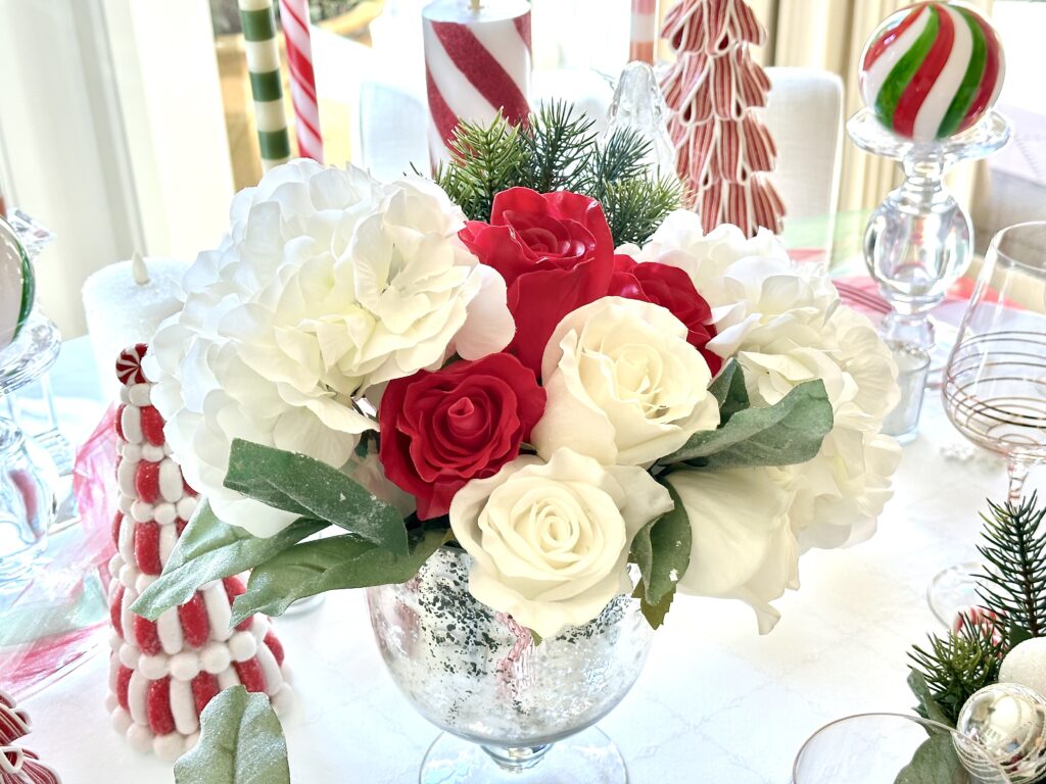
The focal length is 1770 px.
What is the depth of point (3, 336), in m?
1.03
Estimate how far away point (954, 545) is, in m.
1.11
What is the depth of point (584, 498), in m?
0.74
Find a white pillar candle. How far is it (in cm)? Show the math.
Position in the image: (129, 307)
Edge pixels: (98, 377), (160, 258)
Span in pixels = sqrt((160 - 98)^2 + (377 - 258)^2) = 134 px
True span ≈ 8.1 cm
Distance = focal length * true span / span in pixels = 1770 * 8.1 / 134 = 107.0 cm
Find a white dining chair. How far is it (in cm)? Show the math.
Position in the image: (785, 118)
Edge pixels: (362, 118), (839, 139)
Span in pixels = sqrt((839 - 362)^2 + (139 - 118)^2) = 477 px
True span ≈ 45.0 cm
Distance = focal length * true span / span in pixels = 1770 * 45.0 / 477 = 167.0 cm
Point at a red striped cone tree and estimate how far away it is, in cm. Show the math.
Position in the image: (185, 632)
Edge pixels: (126, 352), (194, 741)
Span in pixels = sqrt((194 - 126)^2 + (741 - 352)^2) = 395 px
True span ≈ 20.9 cm
Distance = focal length * true span / span in pixels = 1770 * 20.9 / 395 = 93.7 cm
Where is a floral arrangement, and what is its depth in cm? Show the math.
Position in the image: (511, 400)
Edge pixels: (149, 375), (892, 442)
Span in pixels = sqrt((892 - 149)^2 + (442 - 375)^2) = 746 px
True span ≈ 32.2 cm
Distance = focal length * true span / span in pixels = 1770 * 32.2 / 746 = 76.4 cm
